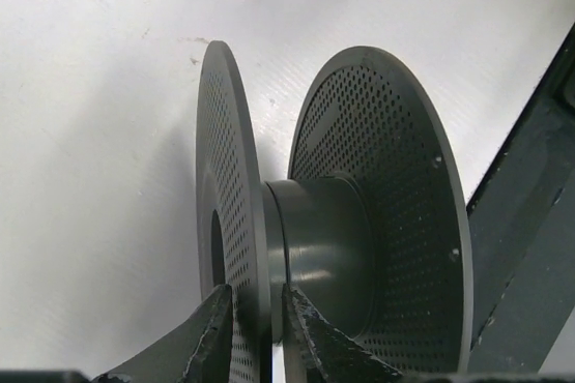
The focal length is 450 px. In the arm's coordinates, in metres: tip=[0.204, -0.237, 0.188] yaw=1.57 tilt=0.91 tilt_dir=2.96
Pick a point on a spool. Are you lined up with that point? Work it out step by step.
Spool: at (234, 194)
Going straight down, the gripper lands at: (259, 297)
Offset right in the image ≈ -0.007 m
Offset up in the image ≈ 0.035 m
Image right, in the arm's axes = (cos(yaw), sin(yaw)) = (cos(1.57), sin(1.57)) = (0.001, 1.000)
Image up, in the arm's axes = (-sin(yaw), cos(yaw)) = (-1.000, 0.001)
Move = offset right × image right + offset up × image up = -0.007 × (0.001, 1.000) + 0.035 × (-1.000, 0.001) = (-0.035, -0.007) m
Goal = tip + move = (0.204, -0.237) + (-0.035, -0.007) = (0.169, -0.244) m
Distance to move = √((-0.035)² + (-0.007)²) = 0.036 m
Lined up (within 0.02 m)? 0.036 ≥ 0.02, so no
